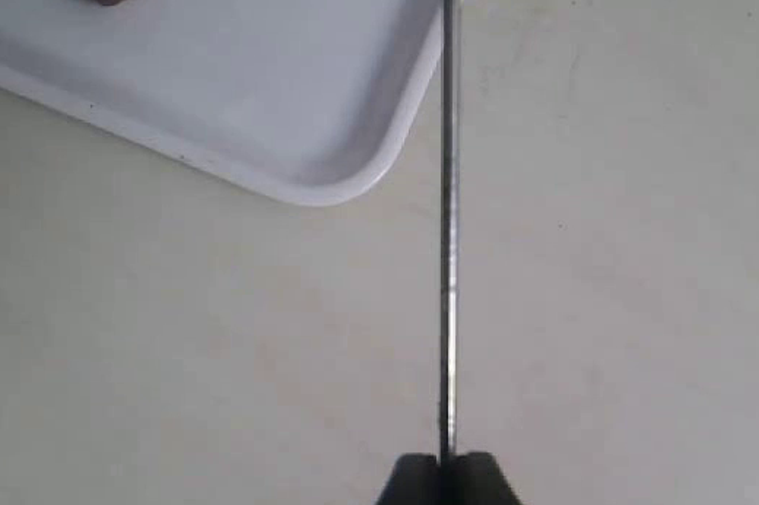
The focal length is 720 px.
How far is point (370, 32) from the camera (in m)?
0.250
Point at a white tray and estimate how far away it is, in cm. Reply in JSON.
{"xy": [283, 91], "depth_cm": 24.5}
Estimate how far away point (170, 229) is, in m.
0.239
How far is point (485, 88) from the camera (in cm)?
25.4
